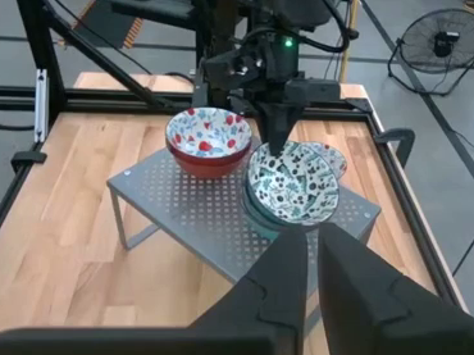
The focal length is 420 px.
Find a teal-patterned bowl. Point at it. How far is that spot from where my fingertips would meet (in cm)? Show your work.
Where the fingertips would meet: at (314, 239), depth: about 10.9 cm
Teal-patterned bowl: at (294, 180), depth: about 50.5 cm
Ahead = object depth - fingertip depth = 50.5 - 10.9 = 39.6 cm
Right of the fingertips: about 1.3 cm
Down from the fingertips: about -0.5 cm
Distance = sqrt(ahead^2 + right^2 + down^2) = sqrt(39.6^2 + 1.3^2 + (-0.5)^2) = 39.6 cm
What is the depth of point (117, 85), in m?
1.00
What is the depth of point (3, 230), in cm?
66.9
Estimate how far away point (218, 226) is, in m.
0.54
